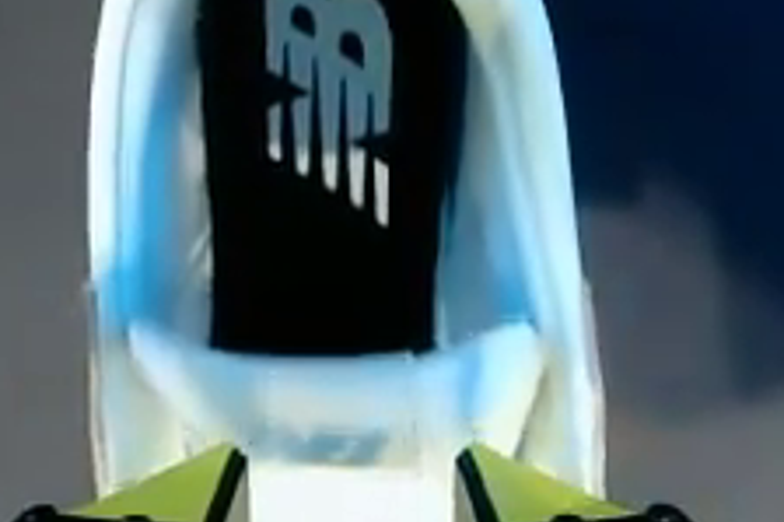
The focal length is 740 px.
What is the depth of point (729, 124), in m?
0.202
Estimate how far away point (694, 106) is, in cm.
20.2
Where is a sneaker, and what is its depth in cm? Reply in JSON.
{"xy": [334, 222], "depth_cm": 16.7}
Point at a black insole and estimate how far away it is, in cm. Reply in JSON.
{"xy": [334, 47], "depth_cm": 16.1}
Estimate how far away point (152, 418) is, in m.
0.128
